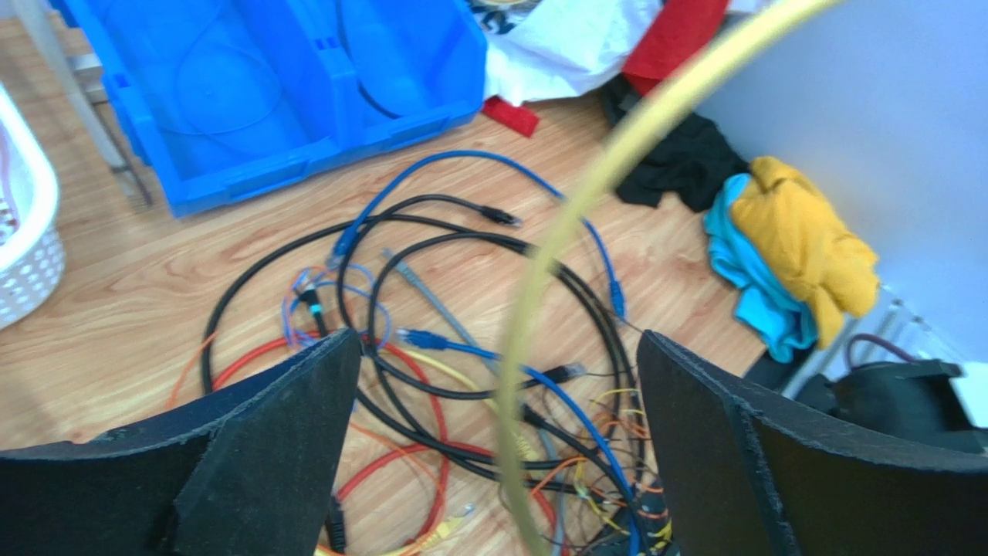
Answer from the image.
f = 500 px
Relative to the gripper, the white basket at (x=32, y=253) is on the left.
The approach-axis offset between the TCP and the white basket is 129 millimeters.
